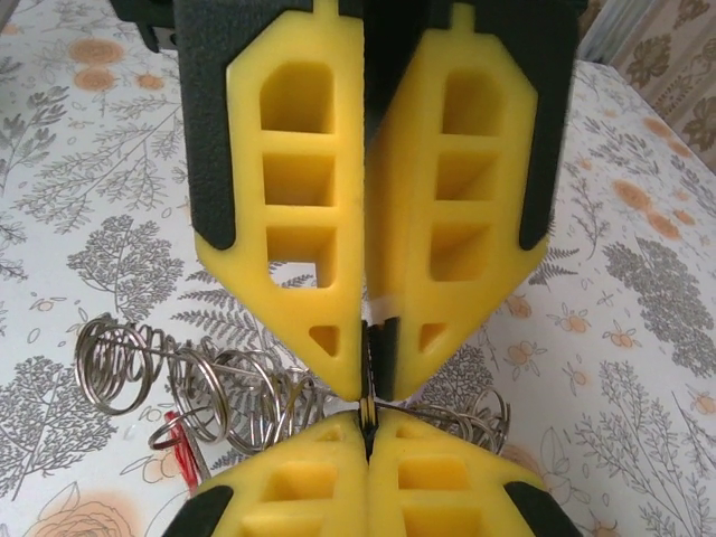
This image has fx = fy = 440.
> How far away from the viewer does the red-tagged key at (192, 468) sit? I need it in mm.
186 millimetres
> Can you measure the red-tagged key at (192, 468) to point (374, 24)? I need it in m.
0.184 metres
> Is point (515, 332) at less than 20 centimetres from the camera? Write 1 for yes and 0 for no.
0
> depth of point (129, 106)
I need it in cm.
32.4 centimetres
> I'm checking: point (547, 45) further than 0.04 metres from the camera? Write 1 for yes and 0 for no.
1
